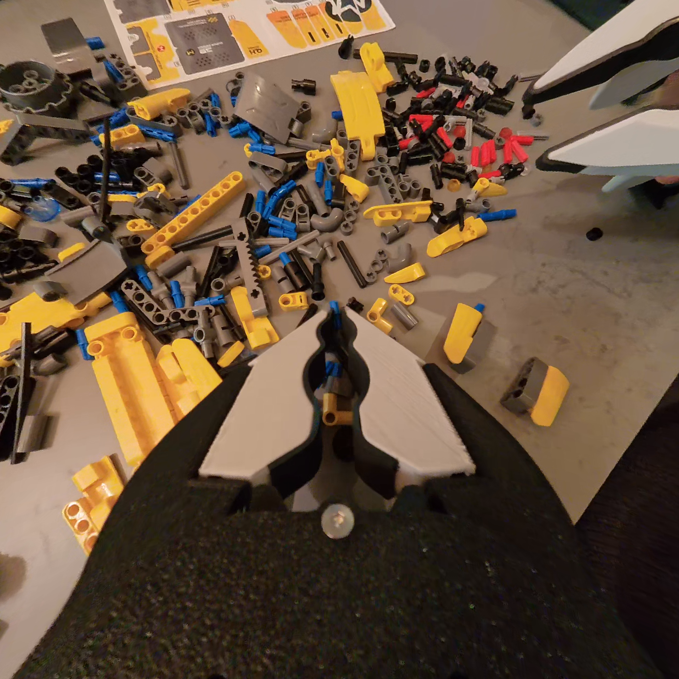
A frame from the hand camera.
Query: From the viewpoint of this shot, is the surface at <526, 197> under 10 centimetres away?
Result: nope
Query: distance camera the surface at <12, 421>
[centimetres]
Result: 13
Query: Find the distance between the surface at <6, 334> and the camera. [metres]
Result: 0.14
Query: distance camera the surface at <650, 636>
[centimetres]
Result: 16
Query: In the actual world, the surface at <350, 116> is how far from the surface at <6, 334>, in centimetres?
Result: 22
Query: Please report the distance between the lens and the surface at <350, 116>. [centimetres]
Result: 18
